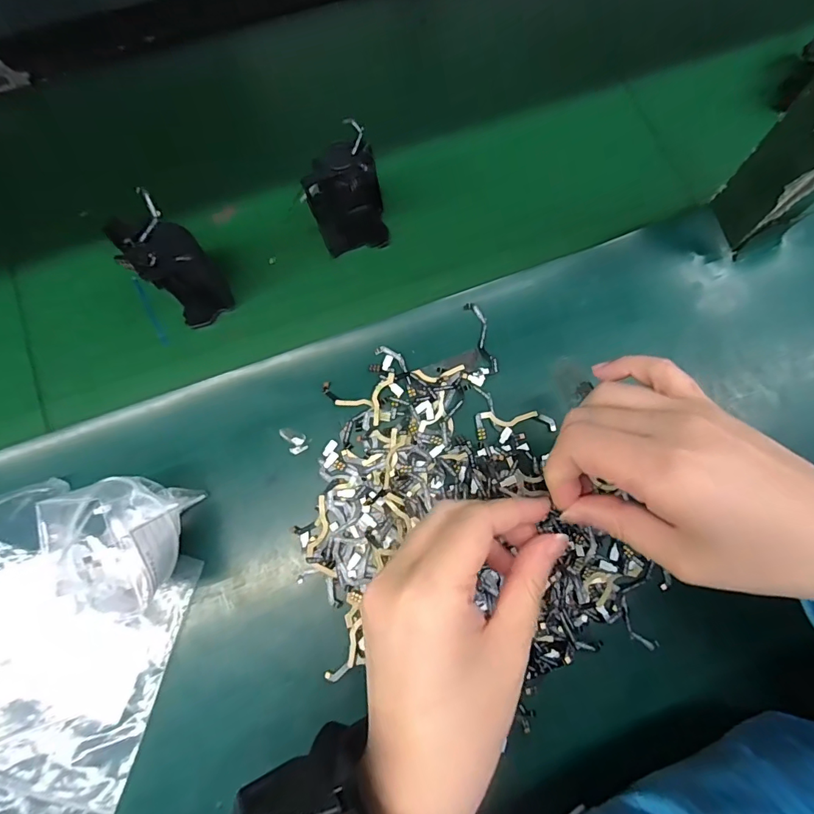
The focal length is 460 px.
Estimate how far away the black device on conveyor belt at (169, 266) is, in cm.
30.1
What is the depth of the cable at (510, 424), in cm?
31.0
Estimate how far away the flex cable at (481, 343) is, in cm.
32.4
